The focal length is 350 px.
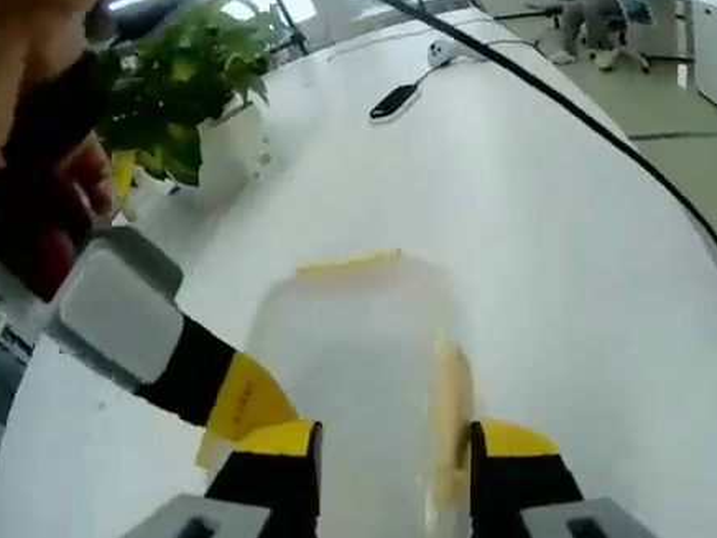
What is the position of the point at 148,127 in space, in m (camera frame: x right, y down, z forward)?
(-0.277, -0.178, 0.363)

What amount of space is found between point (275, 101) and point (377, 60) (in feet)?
1.033

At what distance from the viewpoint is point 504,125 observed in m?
0.362

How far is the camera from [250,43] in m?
0.398

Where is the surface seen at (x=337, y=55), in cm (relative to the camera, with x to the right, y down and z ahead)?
(-9.6, -80.1, 112.9)

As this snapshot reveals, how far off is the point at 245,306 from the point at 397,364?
169mm

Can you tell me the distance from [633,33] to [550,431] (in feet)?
10.165

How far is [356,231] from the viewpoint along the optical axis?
0.328 m

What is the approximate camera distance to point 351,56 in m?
0.999

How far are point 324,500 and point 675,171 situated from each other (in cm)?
184.3

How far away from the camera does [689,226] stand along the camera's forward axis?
17.6 centimetres

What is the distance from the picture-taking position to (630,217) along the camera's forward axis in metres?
0.209

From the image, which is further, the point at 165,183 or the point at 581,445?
the point at 165,183

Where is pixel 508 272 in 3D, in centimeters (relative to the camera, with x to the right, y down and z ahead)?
(10.6, 0.3, 22.9)

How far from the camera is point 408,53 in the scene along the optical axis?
0.772 m

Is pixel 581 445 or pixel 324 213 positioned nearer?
pixel 581 445

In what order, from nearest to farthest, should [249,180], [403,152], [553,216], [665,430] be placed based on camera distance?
1. [665,430]
2. [553,216]
3. [403,152]
4. [249,180]

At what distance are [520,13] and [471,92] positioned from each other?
421.0cm

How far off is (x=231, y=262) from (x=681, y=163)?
191.5 centimetres

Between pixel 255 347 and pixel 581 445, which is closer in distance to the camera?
pixel 581 445

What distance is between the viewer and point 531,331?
19.3 centimetres

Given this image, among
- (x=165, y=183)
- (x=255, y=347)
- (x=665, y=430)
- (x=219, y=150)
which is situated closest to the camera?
(x=665, y=430)

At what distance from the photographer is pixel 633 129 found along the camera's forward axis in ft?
4.447
